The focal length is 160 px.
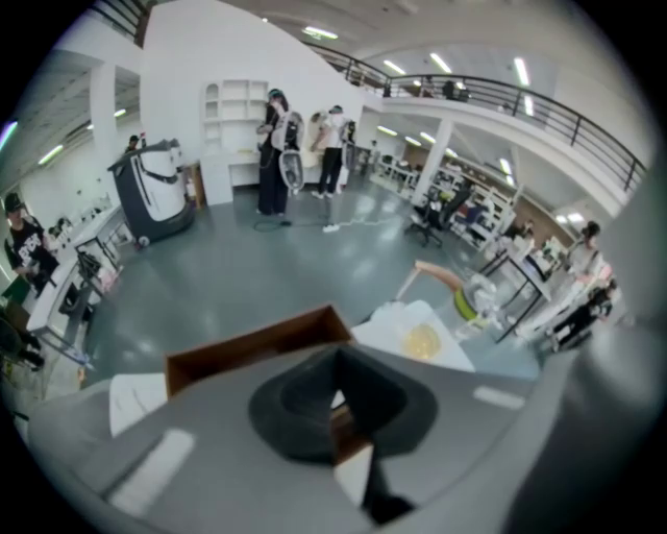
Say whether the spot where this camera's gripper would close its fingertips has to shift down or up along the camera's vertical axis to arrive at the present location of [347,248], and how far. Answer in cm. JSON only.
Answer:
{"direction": "up", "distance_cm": 27.3}

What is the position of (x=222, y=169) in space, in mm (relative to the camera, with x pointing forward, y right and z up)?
(1724, -1571, 1393)

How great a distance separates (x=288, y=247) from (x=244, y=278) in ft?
1.810

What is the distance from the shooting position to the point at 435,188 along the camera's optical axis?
10.870 feet

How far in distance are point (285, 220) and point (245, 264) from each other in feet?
2.860

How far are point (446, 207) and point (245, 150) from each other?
9.747 ft

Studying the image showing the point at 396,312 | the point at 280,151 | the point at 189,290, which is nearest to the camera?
the point at 396,312

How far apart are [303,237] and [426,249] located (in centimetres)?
176.8

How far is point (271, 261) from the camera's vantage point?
141.0cm

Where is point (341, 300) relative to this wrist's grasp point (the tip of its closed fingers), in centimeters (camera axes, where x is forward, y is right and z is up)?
(114.2, 5.0, -21.1)

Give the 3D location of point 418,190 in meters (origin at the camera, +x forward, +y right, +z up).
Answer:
(3.429, 2.107, 1.953)

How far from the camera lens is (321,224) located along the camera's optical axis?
202.3cm

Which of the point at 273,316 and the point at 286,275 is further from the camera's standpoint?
the point at 286,275

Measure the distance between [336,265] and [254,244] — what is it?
2.863ft

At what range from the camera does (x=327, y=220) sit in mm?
2144

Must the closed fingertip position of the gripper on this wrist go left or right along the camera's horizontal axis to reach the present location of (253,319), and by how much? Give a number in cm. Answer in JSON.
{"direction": "left", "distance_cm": 57.3}

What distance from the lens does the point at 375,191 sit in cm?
384.8

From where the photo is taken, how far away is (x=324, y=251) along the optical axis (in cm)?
163.8

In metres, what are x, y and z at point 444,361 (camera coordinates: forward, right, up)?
(0.255, 0.225, -0.190)

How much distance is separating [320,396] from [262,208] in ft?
7.378

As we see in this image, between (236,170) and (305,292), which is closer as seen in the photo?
(305,292)

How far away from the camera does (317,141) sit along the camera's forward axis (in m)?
2.260

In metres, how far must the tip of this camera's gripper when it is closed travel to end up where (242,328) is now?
1.111

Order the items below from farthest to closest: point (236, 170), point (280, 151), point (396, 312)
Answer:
point (236, 170)
point (280, 151)
point (396, 312)

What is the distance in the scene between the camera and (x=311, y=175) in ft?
9.630

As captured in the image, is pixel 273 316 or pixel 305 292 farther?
pixel 305 292

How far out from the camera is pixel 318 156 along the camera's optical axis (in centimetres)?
254.6
